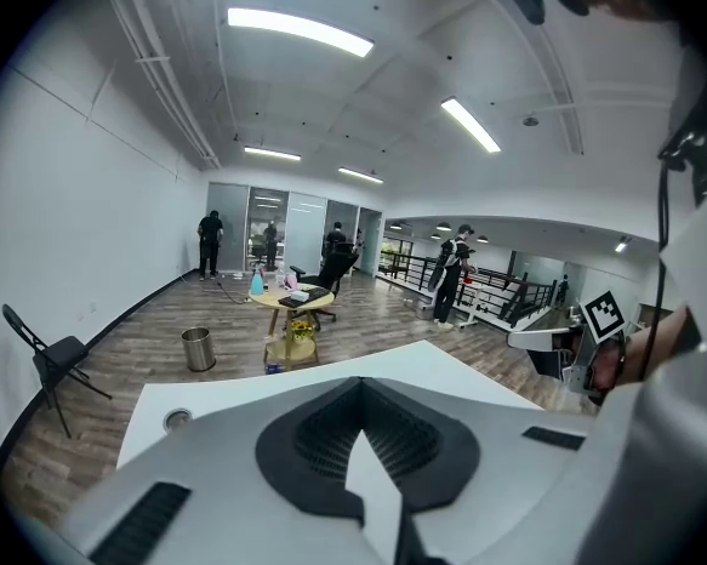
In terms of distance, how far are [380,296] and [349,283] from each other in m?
1.227

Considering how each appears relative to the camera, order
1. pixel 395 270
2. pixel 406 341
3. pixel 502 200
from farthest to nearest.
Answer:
pixel 395 270 → pixel 502 200 → pixel 406 341

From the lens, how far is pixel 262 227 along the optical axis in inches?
185.49

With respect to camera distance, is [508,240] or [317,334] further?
[508,240]

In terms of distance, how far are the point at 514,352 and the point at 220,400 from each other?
10.612 ft

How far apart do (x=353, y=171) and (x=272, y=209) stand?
2404mm

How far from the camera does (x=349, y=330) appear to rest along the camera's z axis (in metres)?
2.360

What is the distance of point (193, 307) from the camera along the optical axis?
223.5 cm

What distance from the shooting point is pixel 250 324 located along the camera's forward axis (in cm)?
212.9

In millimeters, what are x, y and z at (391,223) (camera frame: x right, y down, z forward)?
(1241, -1974, 5908)

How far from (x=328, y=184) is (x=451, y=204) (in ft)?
11.294

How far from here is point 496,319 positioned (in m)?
3.110

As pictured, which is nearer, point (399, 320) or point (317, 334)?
point (317, 334)

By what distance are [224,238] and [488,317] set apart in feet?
21.493

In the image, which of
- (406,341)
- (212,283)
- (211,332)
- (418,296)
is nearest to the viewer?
(211,332)

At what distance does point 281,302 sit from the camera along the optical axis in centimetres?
103.3

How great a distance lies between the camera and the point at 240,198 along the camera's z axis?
4263 mm

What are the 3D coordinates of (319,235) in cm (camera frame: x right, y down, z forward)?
(-101.2, -139.0, 535.0)

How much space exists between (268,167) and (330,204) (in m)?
2.019

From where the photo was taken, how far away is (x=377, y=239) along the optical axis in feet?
19.323

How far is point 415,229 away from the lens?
5.855 m

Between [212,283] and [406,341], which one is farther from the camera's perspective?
[212,283]

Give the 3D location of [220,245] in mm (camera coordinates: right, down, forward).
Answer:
(-3250, -917, 3929)
